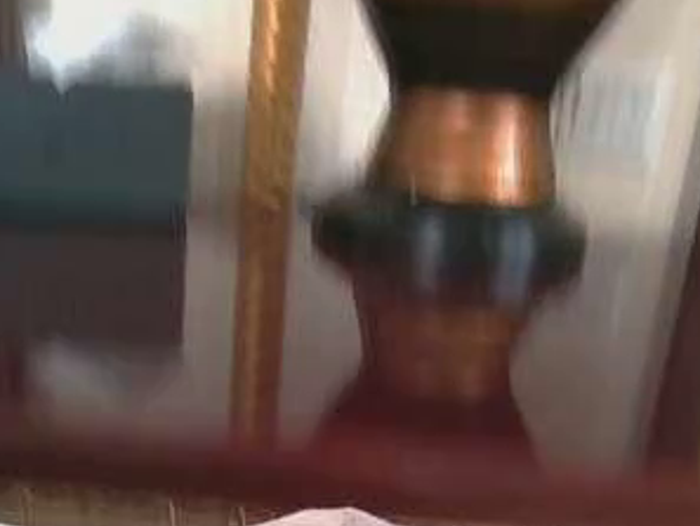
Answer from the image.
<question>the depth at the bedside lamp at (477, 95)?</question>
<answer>528 mm</answer>
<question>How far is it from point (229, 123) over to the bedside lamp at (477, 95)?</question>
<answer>336 mm</answer>
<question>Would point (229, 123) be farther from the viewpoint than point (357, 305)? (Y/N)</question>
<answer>Y</answer>
